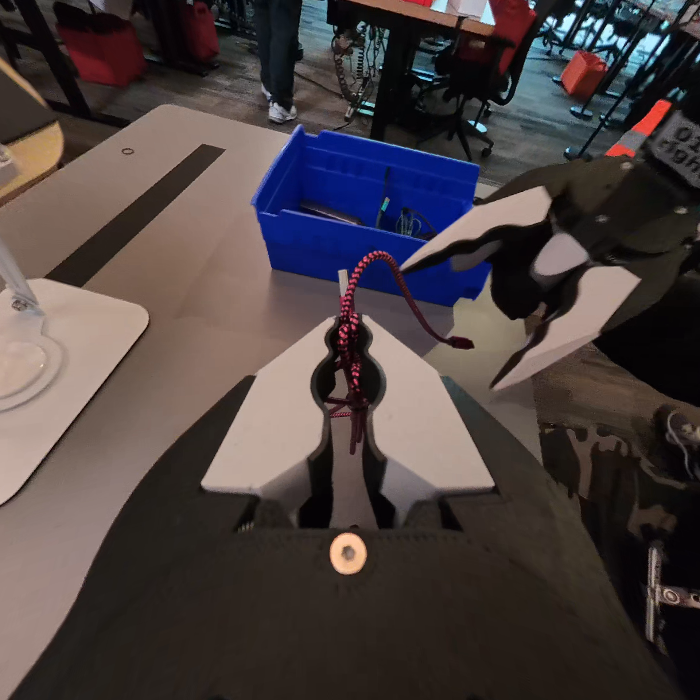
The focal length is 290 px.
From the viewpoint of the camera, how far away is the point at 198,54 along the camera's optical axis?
2.452 m

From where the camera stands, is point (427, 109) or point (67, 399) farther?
point (427, 109)

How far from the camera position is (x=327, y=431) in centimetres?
7.6

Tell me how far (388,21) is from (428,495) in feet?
5.914

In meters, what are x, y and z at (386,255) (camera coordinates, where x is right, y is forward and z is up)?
(0.020, 0.159, 0.051)

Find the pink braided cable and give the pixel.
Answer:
[350, 363]

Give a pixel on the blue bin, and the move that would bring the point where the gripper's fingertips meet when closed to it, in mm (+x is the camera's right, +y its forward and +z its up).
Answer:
[303, 242], offset (-58, 211, 117)

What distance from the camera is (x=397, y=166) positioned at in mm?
458

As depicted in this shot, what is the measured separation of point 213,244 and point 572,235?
425 mm

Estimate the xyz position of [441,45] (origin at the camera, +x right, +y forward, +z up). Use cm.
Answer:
(116.5, 374.6, 388.6)

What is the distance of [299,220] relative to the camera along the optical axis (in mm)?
333

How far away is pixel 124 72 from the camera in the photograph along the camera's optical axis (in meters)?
2.088

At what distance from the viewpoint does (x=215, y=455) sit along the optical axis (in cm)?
7.0

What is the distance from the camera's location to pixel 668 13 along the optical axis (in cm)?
257.9

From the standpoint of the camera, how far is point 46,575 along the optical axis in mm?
222

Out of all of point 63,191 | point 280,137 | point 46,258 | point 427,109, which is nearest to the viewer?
point 46,258

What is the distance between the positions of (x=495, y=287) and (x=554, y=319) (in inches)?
3.48

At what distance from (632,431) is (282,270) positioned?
1.493 metres

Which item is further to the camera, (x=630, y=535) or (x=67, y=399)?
(x=630, y=535)
